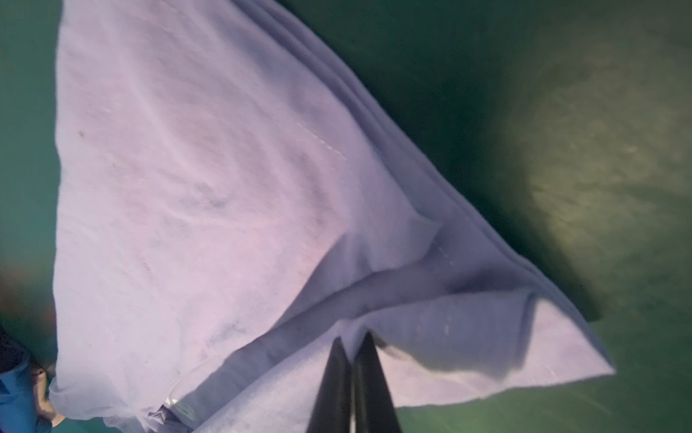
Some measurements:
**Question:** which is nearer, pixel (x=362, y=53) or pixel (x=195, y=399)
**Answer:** That's pixel (x=362, y=53).

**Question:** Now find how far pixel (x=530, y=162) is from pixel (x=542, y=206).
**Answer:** Roughly 0.5 inches.

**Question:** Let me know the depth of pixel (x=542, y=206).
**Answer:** I'd estimate 3.2 inches.

